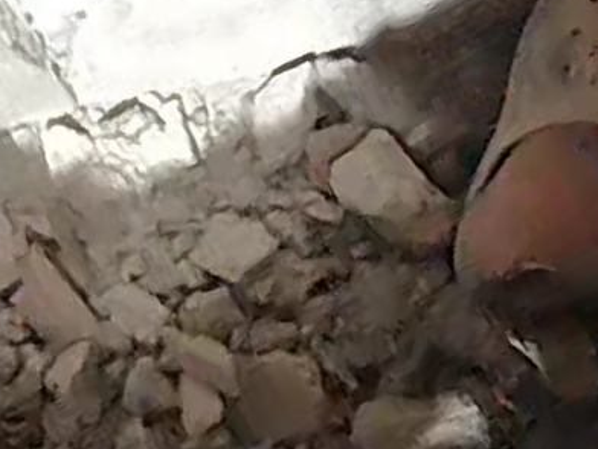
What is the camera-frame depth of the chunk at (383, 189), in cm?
72.4
